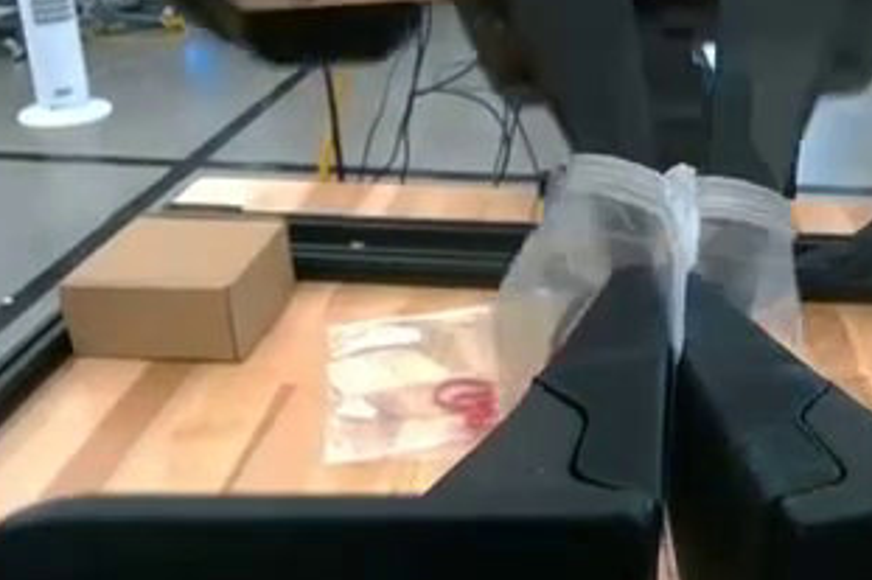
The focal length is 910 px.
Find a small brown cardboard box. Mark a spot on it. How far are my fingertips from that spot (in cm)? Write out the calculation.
Where the fingertips would meet: pixel (658, 319), depth ≈ 11.0 cm
Small brown cardboard box: pixel (178, 295), depth ≈ 54.6 cm
Ahead = object depth − fingertip depth = 54.6 − 11.0 = 43.6 cm
Right of the fingertips ≈ -24.9 cm
Down from the fingertips ≈ 6.3 cm
Total distance = √(ahead² + right² + down²) = √(43.6² + (-24.9)² + 6.3²) = 50.6 cm
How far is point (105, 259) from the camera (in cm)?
57.6
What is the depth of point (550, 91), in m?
0.145
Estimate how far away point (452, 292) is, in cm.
64.4
